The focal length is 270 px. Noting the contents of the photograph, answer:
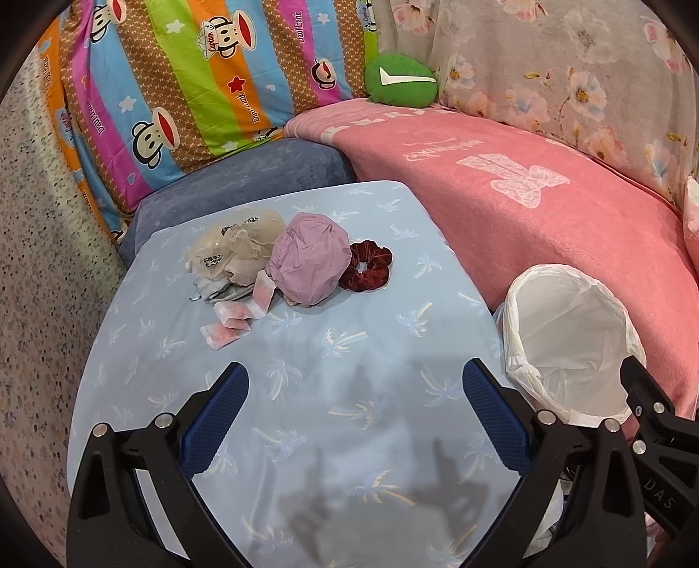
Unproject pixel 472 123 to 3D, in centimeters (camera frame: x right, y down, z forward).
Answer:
(40.9, -56.9, 75.7)

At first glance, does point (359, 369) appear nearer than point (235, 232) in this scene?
Yes

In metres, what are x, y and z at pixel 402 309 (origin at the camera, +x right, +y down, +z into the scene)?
(0.057, 0.028, 0.324)

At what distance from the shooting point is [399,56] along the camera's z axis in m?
0.938

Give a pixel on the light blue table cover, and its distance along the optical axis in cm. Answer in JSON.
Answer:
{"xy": [332, 393], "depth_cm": 25.6}

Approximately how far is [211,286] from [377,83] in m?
1.197

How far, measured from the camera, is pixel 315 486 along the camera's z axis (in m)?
0.190

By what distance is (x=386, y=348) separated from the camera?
28.9 centimetres

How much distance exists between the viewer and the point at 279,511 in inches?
6.74

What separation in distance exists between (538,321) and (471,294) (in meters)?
0.188

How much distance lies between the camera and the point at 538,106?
2.144 ft

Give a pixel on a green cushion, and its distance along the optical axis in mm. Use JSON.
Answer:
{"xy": [402, 81], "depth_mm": 963}

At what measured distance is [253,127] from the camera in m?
0.882

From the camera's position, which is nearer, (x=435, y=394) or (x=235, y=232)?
(x=435, y=394)

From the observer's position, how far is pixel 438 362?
0.884 ft

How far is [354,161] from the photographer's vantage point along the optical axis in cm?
74.2

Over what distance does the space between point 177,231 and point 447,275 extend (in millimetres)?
594

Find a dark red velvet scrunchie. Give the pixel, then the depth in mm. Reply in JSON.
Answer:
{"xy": [366, 271], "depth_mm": 347}

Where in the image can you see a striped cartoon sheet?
(197, 79)

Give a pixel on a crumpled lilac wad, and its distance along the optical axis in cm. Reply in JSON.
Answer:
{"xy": [308, 262], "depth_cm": 29.8}

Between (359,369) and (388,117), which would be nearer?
(359,369)

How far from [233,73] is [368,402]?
1.077 m
